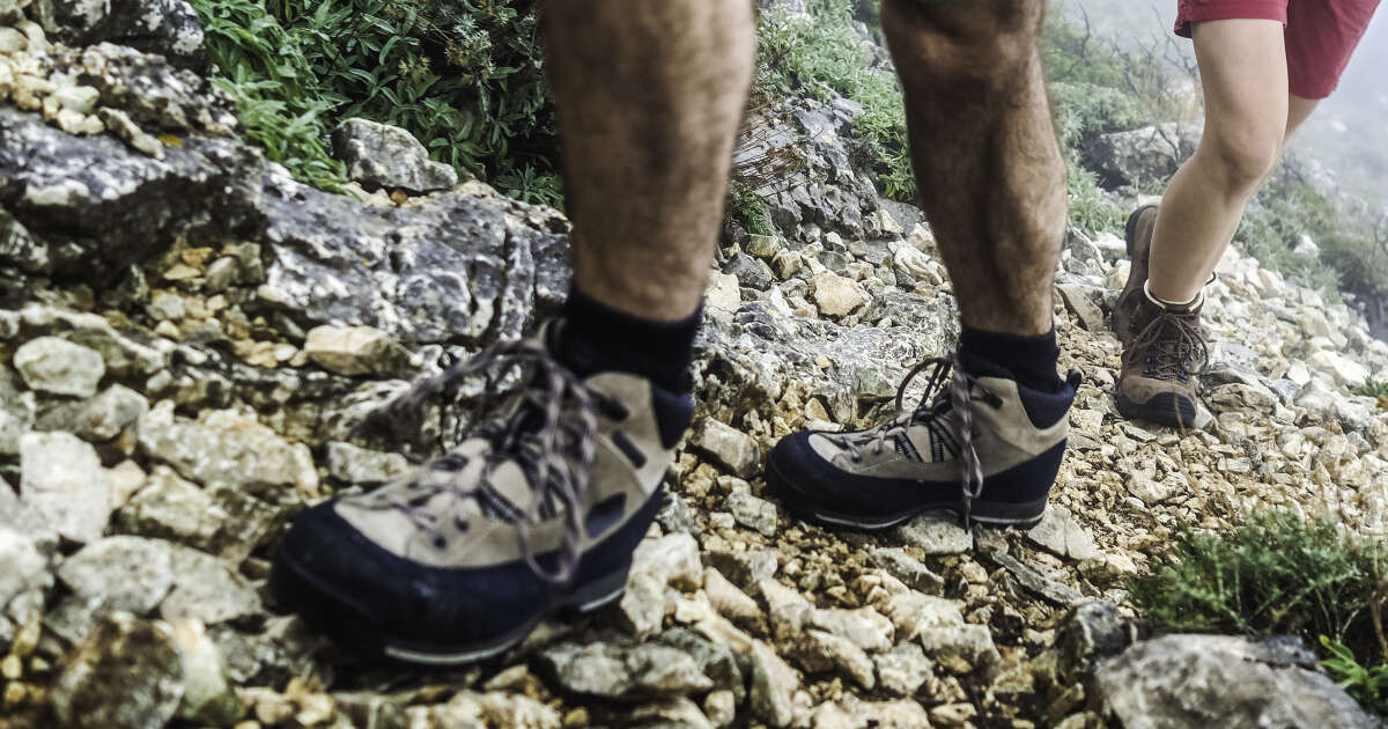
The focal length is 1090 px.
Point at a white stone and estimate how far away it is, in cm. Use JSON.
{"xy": [65, 485], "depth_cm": 64.9}
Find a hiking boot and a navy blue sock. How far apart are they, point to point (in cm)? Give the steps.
Hiking boot: at (492, 518), depth: about 66.7 cm
Navy blue sock: at (626, 343), depth: about 68.2 cm
Gap in the image plane: about 13.5 cm
Depth gap = 68.2 - 66.7 = 1.5 cm
Distance = sqrt(gap in the image plane^2 + depth gap^2) = sqrt(13.5^2 + 1.5^2) = 13.6 cm
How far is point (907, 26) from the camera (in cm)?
84.9
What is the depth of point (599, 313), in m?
0.676
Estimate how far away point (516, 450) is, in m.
0.690
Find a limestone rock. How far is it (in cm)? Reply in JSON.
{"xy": [230, 454], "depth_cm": 72.6}
